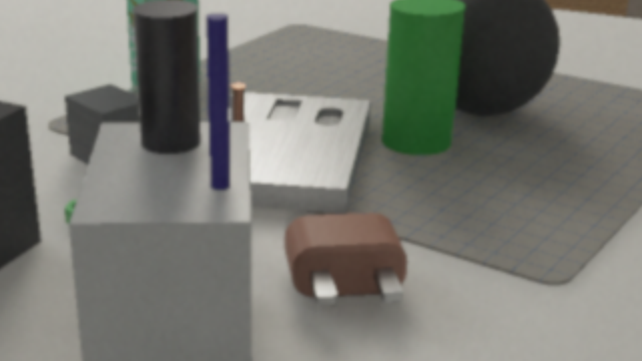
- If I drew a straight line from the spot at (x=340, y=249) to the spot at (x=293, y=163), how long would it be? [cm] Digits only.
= 9
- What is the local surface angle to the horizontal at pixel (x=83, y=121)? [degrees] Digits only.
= 90
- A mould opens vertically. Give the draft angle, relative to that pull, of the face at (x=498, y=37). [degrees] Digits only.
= 24
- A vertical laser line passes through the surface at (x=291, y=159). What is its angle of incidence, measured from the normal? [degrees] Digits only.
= 0
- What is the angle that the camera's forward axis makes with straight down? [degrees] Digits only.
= 66
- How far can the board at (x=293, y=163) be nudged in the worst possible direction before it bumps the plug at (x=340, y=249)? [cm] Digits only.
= 4
